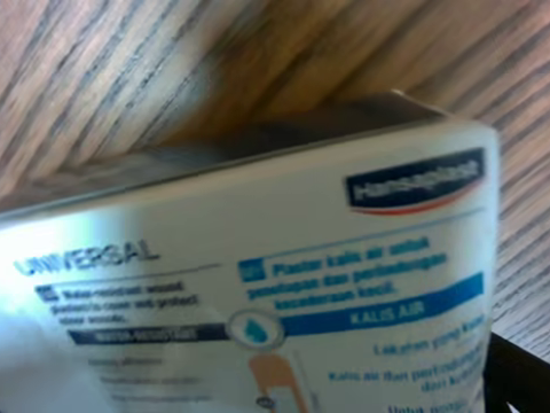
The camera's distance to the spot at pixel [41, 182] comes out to 3.2in.
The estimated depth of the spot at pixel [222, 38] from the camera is 2.9in.
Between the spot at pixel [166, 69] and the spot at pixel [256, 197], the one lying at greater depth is the spot at pixel [166, 69].
